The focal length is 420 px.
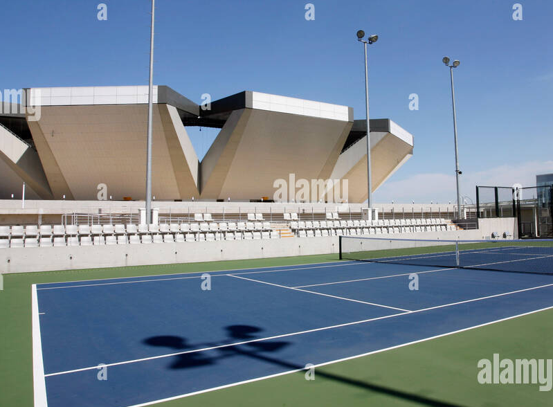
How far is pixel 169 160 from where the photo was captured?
39798mm

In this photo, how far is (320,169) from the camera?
47593 mm

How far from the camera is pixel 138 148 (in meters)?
38.6

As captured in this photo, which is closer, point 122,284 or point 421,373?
point 421,373

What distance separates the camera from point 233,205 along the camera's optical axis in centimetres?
3412

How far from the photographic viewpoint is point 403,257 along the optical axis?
71.0ft

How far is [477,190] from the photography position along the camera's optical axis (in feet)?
101

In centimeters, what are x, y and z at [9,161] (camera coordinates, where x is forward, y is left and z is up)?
(4032, 2387, 368)

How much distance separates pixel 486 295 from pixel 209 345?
23.4ft

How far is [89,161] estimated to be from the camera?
39.7 metres

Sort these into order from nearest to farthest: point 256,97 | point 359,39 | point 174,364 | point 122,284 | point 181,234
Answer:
point 174,364 → point 122,284 → point 181,234 → point 359,39 → point 256,97

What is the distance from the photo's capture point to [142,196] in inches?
1671

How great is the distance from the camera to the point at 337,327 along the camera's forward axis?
293 inches

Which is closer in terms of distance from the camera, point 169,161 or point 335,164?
point 169,161

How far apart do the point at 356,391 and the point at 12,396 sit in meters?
3.83

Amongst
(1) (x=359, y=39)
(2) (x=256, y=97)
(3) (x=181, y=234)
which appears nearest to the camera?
(3) (x=181, y=234)

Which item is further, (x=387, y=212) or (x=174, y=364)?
(x=387, y=212)

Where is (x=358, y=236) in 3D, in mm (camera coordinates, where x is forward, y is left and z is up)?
(27281, -5474, -2172)

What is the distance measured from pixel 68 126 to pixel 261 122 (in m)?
16.3

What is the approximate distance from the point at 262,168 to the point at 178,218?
14.8 metres

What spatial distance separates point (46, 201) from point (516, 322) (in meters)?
30.5

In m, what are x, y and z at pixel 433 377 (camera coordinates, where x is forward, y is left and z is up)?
(4.76, -1.87, -2.06)

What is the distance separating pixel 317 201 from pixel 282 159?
29.0ft
